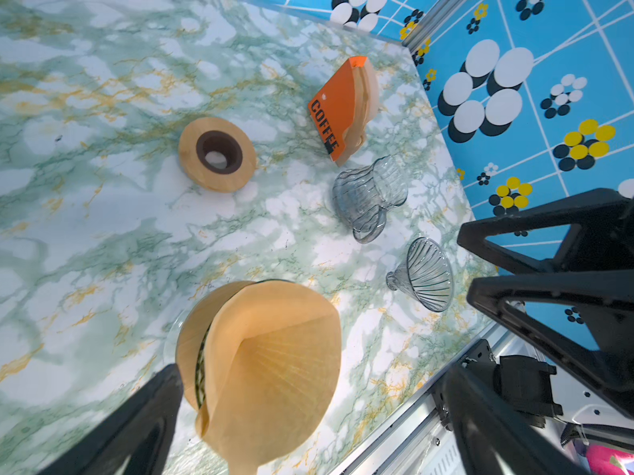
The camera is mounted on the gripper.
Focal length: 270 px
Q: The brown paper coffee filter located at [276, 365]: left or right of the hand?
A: Left, as far as I can tell.
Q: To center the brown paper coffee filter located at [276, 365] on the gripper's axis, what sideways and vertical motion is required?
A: It's 26 millimetres left and 97 millimetres down.
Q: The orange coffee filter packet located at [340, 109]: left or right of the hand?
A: Right, as far as I can tell.
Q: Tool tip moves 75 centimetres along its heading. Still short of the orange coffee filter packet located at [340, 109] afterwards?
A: Nope
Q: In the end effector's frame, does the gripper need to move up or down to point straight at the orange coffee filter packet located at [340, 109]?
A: Move up.
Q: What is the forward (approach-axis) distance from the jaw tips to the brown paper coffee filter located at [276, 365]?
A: Approximately 78 millimetres.
